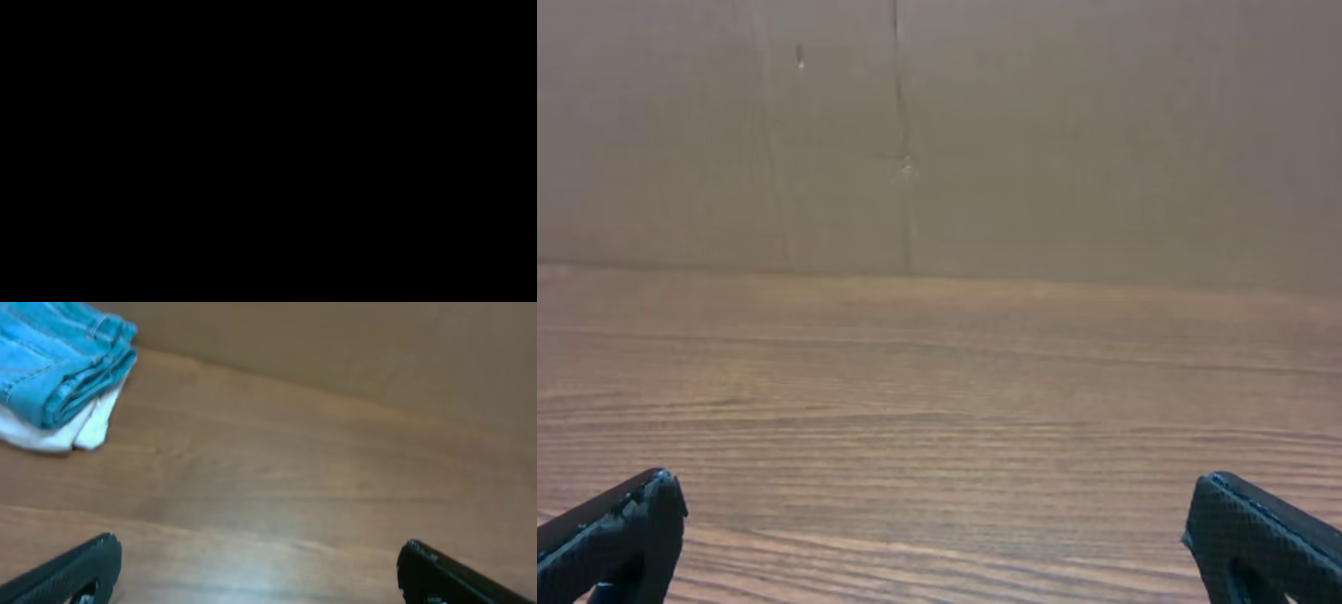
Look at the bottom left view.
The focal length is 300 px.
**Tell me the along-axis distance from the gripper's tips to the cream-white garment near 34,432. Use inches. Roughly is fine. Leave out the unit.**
11

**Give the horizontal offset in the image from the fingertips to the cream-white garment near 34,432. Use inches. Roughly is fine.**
left 12

